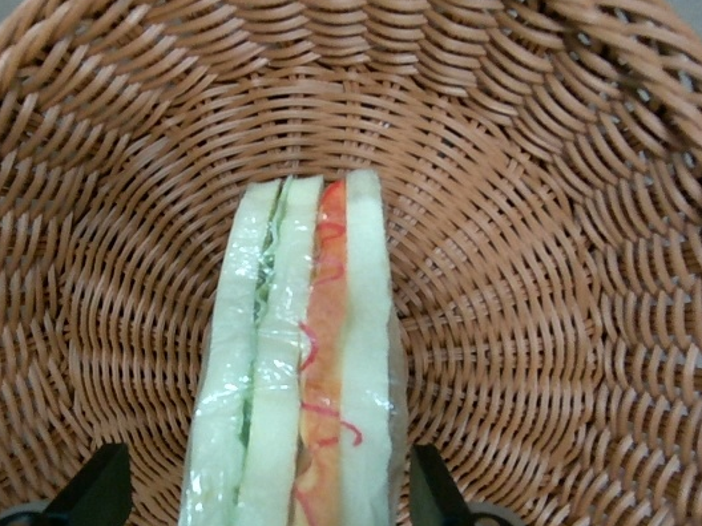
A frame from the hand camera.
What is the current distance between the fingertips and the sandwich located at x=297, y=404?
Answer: The sandwich located at x=297, y=404 lies roughly 4.1 cm from the fingertips.
